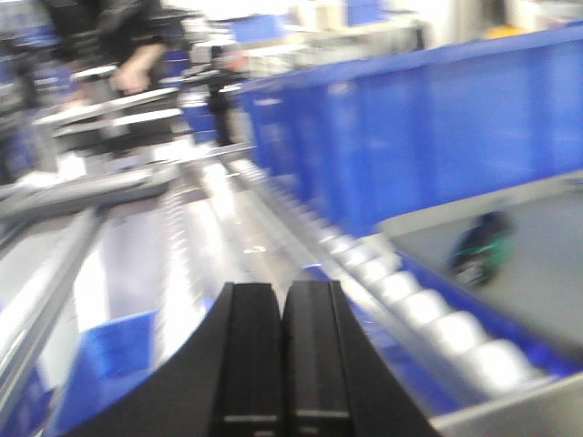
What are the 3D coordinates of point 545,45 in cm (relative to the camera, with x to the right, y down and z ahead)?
(25.3, -14.8, 43.5)

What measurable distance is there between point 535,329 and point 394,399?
0.233 metres

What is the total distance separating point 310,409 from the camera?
2.78 inches

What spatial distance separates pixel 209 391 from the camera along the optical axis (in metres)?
0.071

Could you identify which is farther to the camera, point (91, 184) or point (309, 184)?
point (91, 184)

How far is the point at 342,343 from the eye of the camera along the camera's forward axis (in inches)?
3.39

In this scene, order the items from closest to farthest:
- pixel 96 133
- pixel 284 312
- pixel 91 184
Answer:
pixel 284 312 < pixel 91 184 < pixel 96 133

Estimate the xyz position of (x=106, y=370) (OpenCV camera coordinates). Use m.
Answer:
(-0.454, 0.439, 1.162)

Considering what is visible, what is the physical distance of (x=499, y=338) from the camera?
0.267 meters

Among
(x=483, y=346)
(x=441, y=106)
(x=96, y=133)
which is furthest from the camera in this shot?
(x=96, y=133)

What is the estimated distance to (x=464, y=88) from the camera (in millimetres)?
433

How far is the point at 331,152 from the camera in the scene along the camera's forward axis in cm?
43.5

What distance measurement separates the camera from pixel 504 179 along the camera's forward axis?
469 millimetres

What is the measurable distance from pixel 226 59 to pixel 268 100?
1.845 ft

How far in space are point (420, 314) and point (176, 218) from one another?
0.430 meters

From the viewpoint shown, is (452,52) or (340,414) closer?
(340,414)

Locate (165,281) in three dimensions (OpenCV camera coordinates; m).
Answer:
(-0.111, 0.078, 0.425)

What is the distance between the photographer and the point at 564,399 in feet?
0.592

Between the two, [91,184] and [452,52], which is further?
[91,184]

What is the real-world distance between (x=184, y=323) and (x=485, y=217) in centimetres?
25.8

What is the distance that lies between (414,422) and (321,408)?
14 millimetres

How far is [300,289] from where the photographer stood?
0.341 feet

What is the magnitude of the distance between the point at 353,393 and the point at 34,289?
46.1 cm
